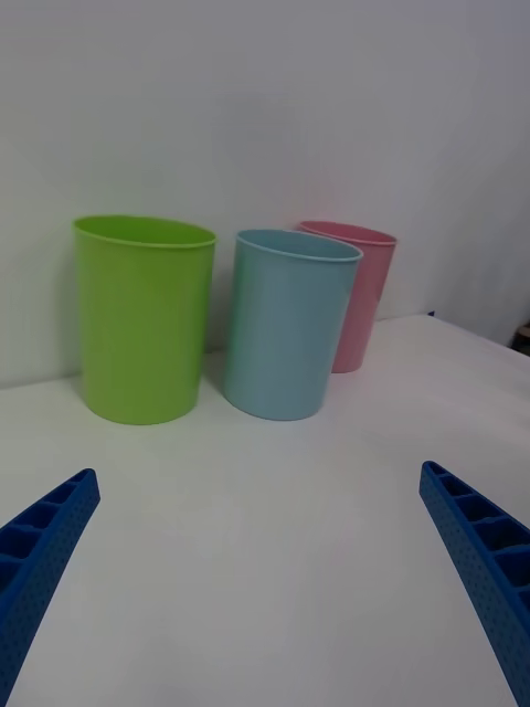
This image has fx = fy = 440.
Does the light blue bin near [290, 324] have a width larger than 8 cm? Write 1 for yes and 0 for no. 1
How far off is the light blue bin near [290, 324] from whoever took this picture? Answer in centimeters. 49 cm
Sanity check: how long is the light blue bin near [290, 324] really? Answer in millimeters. 257 mm
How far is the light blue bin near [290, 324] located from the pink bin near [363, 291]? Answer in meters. 0.19 m
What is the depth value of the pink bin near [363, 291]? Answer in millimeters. 633 mm
